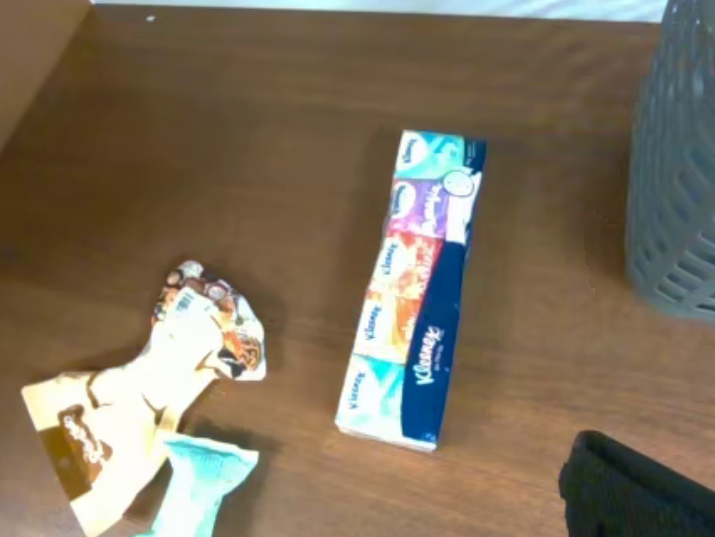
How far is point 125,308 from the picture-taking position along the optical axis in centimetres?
51.8

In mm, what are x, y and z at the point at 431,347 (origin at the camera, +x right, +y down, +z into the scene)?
(54, 59, 413)

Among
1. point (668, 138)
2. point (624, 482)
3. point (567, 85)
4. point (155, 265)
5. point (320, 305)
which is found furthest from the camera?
point (567, 85)

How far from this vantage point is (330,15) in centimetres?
66.7

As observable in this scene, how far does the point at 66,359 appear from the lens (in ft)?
1.641

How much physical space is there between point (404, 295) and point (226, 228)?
21.3 centimetres

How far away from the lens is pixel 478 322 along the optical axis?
0.475 metres

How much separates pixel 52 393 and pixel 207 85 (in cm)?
39.0

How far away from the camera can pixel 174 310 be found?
46.6cm

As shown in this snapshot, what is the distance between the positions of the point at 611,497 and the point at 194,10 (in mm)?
771

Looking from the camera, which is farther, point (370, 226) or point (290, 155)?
point (290, 155)

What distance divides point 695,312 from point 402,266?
218 millimetres

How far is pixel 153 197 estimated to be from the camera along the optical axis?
57.5 centimetres

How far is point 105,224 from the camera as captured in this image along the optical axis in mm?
566

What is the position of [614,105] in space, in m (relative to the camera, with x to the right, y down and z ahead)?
(0.248, -0.159, 0.559)

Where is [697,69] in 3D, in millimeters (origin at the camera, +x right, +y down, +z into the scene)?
(170, -100, 293)

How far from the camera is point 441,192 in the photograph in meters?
0.463

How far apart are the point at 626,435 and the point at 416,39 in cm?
45.5

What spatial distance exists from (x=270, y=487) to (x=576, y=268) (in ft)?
1.033

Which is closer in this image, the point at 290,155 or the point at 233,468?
the point at 233,468

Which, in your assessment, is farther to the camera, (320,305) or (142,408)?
(320,305)

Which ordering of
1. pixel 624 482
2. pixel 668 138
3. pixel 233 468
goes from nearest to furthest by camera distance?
1. pixel 624 482
2. pixel 668 138
3. pixel 233 468

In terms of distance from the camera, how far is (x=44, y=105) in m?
0.664
